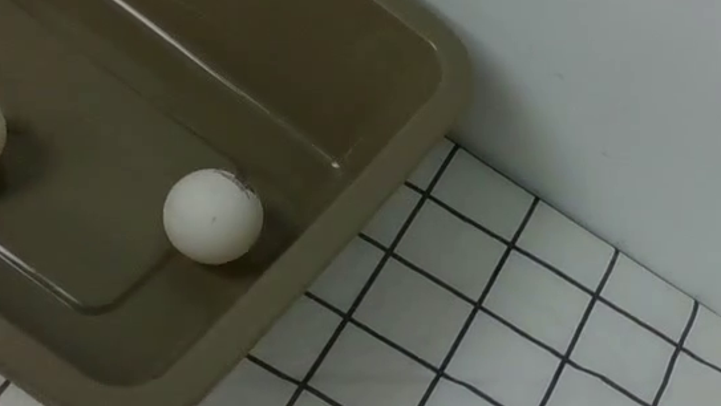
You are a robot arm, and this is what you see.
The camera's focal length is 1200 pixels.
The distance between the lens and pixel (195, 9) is 572 mm.
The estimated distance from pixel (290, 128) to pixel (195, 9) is 68 mm.
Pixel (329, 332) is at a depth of 527 mm.
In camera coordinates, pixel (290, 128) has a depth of 574 mm.
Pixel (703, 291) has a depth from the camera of 576 mm.
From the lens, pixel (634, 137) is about 531 mm away.
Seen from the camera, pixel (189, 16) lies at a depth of 576 mm.
